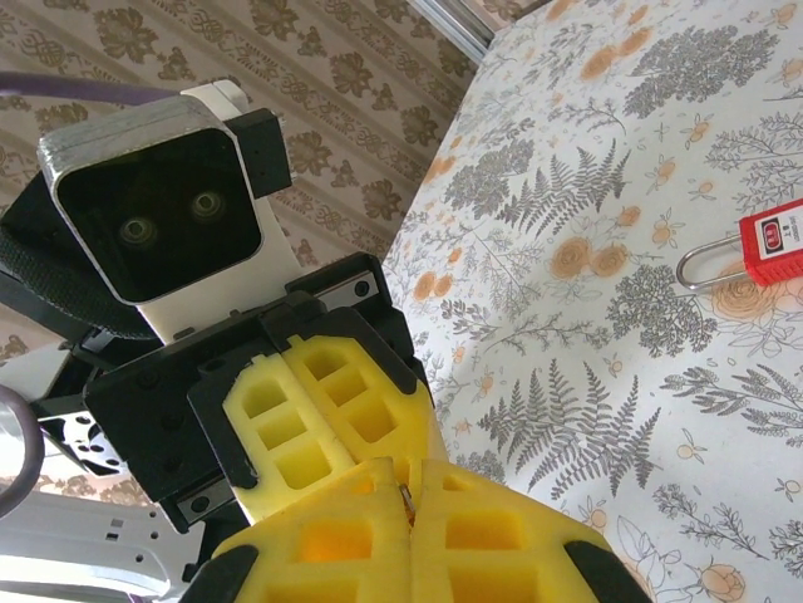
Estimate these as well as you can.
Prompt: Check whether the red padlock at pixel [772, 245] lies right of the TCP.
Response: yes

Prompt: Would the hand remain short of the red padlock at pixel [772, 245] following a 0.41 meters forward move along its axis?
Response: no

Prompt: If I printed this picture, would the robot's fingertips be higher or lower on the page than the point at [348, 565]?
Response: The robot's fingertips are higher in the picture.

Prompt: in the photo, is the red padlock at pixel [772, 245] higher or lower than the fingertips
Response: The red padlock at pixel [772, 245] is higher in the photo.

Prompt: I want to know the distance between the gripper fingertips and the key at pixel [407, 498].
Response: About 1.7 centimeters from the key at pixel [407, 498].

